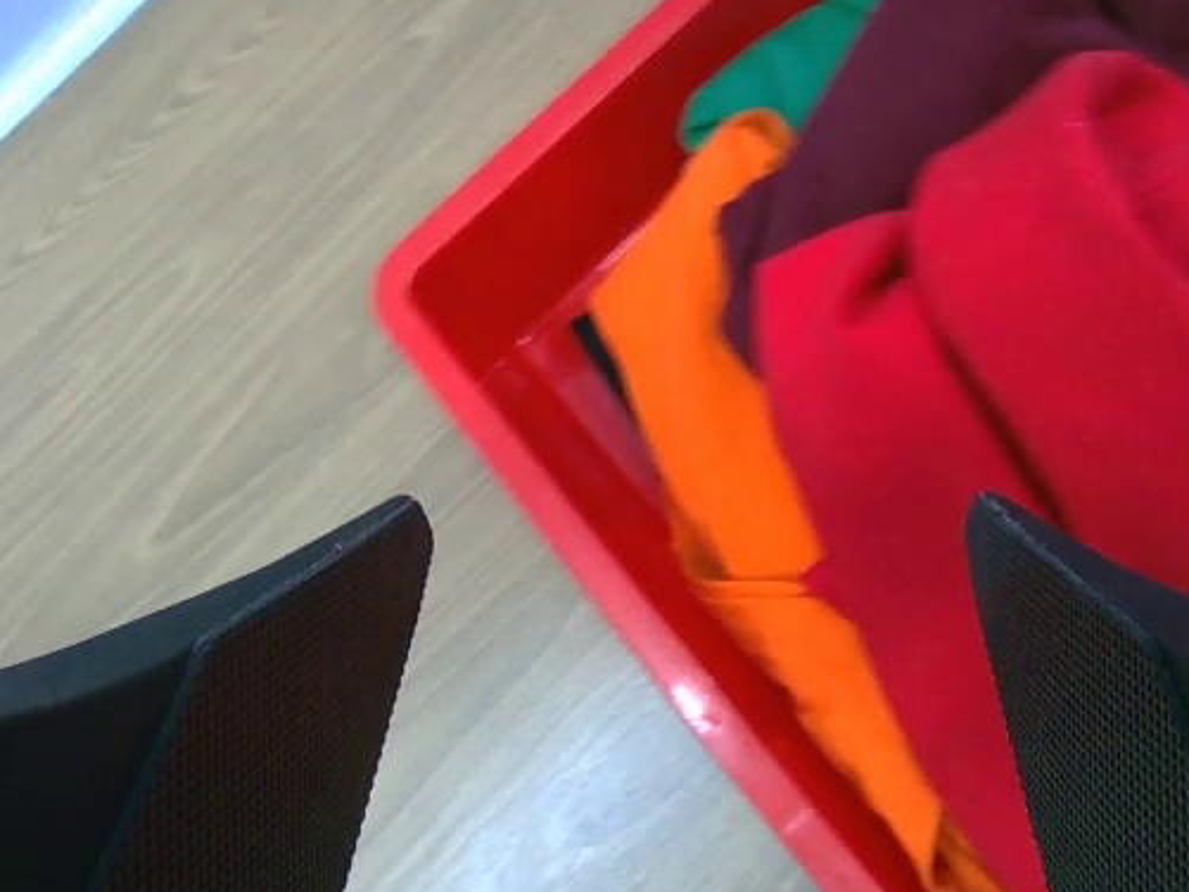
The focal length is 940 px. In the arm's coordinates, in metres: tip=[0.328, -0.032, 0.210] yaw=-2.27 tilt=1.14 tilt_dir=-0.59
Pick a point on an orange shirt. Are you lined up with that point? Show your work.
Orange shirt: pixel (746, 534)
Spot straight below the gripper: (807, 569)
Gap right in the image ≈ -0.020 m
Gap up in the image ≈ 0.012 m
Image right, in the arm's axes = (cos(yaw), sin(yaw)) = (cos(-2.27), sin(-2.27)) = (-0.644, -0.765)
Image up, in the arm's axes = (-sin(yaw), cos(yaw)) = (0.765, -0.644)
Move = gap right · image right + gap up · image up = -0.020 · (-0.644, -0.765) + 0.012 · (0.765, -0.644) = (0.022, 0.008) m
Goal = tip + move = (0.328, -0.032) + (0.022, 0.008) = (0.350, -0.024) m
Length of the move = √(0.022² + 0.008²) = 0.023 m
Lined up (within 0.02 m)? 0.023 ≥ 0.02, so no
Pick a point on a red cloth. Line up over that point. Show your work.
Red cloth: pixel (1140, 319)
Spot straight below the gripper: (807, 569)
Gap right in the image ≈ 0.075 m
Gap up in the image ≈ 0.035 m
Image right, in the arm's axes = (cos(yaw), sin(yaw)) = (cos(-2.27), sin(-2.27)) = (-0.644, -0.765)
Image up, in the arm's axes = (-sin(yaw), cos(yaw)) = (0.765, -0.644)
Move = gap right · image right + gap up · image up = 0.075 · (-0.644, -0.765) + 0.035 · (0.765, -0.644) = (-0.022, -0.080) m
Goal = tip + move = (0.328, -0.032) + (-0.022, -0.080) = (0.306, -0.112) m
Length of the move = √((-0.022)² + (-0.080)²) = 0.083 m
Lined up before the move (within 0.02 m)? 0.083 ≥ 0.02, so no
